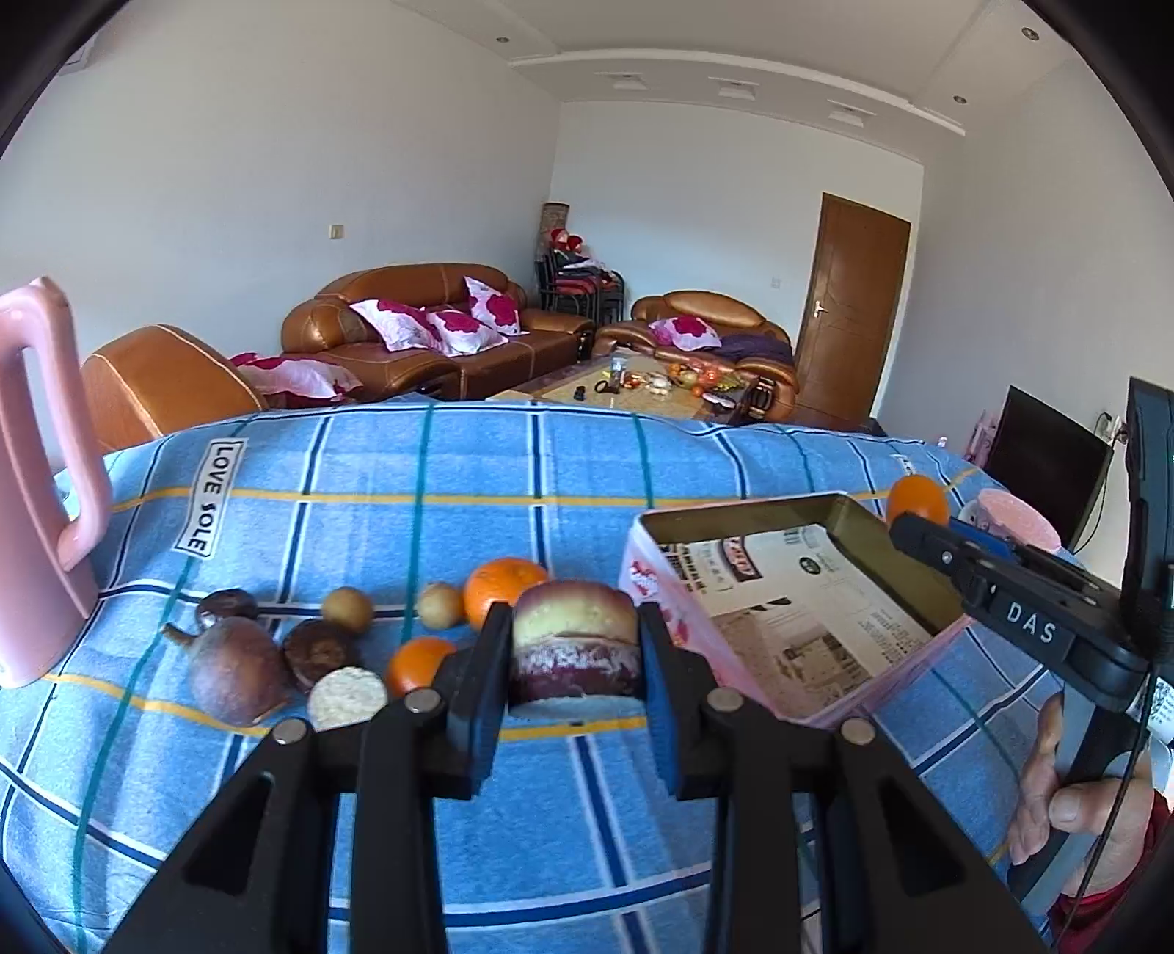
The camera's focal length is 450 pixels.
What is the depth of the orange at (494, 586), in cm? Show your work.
Physical span: about 4.0 cm
Edge pixels: (465, 608), (530, 561)
Span in pixels = sqrt((530 - 465)^2 + (608 - 561)^2) = 80 px
Distance = focal length * physical span / span in pixels = 450 * 4.0 / 80 = 22.5 cm
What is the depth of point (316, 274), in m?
1.96
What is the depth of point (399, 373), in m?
1.72
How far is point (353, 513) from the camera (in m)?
0.26
